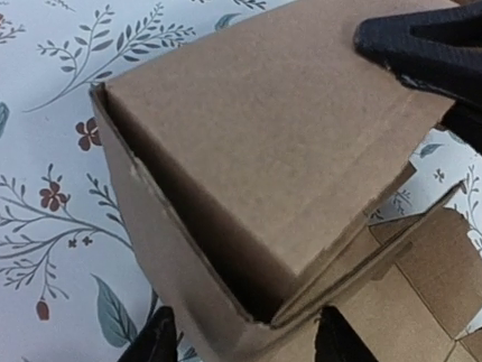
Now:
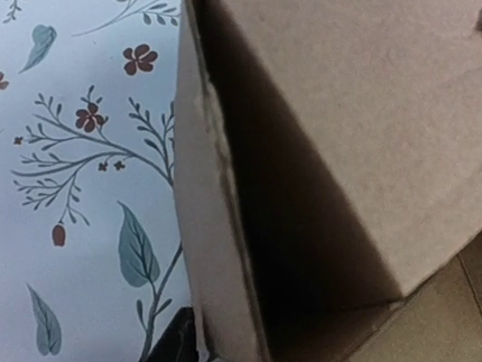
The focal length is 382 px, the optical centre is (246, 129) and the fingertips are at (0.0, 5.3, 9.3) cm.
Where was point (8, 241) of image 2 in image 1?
out of view
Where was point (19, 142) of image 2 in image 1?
out of view
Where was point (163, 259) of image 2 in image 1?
[138, 320]
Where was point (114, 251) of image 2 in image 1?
[95, 319]
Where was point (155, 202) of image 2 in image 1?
[124, 271]
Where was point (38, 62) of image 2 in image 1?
out of view
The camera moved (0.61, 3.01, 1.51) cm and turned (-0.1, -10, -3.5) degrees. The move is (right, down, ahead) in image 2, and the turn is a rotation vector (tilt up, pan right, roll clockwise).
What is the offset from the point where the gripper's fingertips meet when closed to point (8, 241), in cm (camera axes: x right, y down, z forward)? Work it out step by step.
Match in image 1: out of view, so can't triangulate
Depth by eye ≈ 12.2 cm
Right of the camera ≈ -9.1 cm
Down from the camera ≈ 4.3 cm
From the fingertips = (right, down, depth) - fingertips = (-9.1, 4.3, 12.2) - (0.0, 5.3, 9.3) = (-9.1, -1.0, 2.9) cm
Between the fingers? no
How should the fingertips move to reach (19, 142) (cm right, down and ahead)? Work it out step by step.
Match in image 1: out of view, so can't triangulate
Depth by eye ≈ 13.9 cm
Right of the camera ≈ -9.4 cm
Down from the camera ≈ 0.6 cm
From the fingertips = (right, down, depth) - fingertips = (-9.4, 0.6, 13.9) - (0.0, 5.3, 9.3) = (-9.4, -4.7, 4.6) cm
Between the fingers? no
